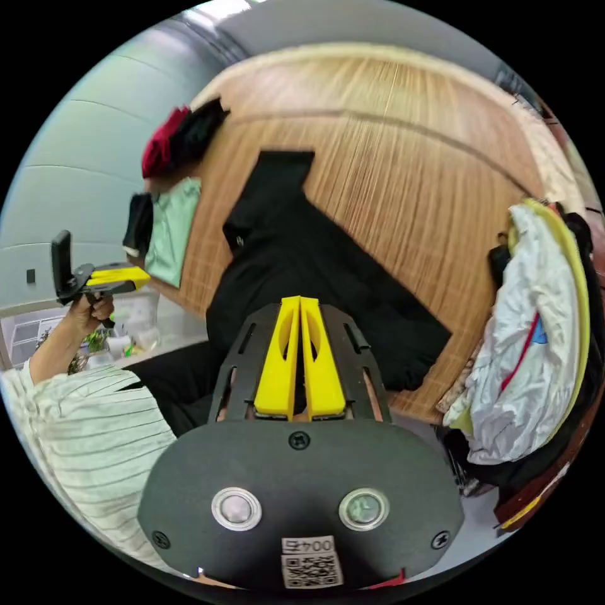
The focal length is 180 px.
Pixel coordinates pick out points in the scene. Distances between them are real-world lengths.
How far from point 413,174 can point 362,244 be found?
0.247 meters

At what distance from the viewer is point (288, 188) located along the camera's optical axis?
1.395 feet

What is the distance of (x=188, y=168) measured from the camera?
573 mm

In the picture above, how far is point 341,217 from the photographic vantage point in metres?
0.391

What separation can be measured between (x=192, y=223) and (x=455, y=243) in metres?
0.843

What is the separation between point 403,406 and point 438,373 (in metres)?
0.119

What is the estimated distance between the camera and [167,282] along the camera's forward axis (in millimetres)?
590

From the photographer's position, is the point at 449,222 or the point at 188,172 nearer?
the point at 449,222

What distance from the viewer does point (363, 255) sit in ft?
1.232

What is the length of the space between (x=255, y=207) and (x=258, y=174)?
137 mm

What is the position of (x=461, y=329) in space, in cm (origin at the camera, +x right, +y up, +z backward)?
(37.0, -4.8, -31.5)

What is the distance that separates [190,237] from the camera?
0.558 metres

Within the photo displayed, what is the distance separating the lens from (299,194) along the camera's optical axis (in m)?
0.414

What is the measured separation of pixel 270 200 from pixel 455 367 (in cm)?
65.3

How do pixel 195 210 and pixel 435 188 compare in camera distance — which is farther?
pixel 195 210

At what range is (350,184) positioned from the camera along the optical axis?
376 mm

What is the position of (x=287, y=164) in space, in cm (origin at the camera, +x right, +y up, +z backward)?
(-5.2, 43.2, -42.4)

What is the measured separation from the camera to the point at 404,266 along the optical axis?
0.354 meters

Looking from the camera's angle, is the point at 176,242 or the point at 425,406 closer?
the point at 425,406

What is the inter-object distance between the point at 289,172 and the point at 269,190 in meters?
0.081

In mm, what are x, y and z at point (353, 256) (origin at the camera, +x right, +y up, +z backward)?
(110, 119, -380)
